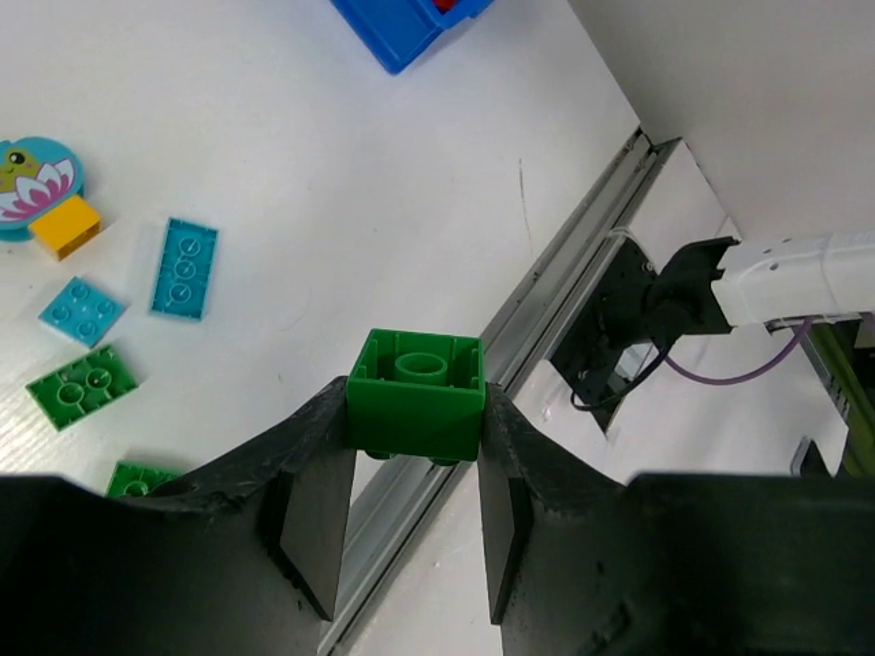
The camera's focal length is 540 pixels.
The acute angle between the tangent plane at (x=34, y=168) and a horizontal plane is 0°.
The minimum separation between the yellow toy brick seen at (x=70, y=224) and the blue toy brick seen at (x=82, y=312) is 1.5 cm.
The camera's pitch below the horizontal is 56°.
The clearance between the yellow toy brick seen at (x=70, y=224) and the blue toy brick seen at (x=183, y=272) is 3.7 cm.
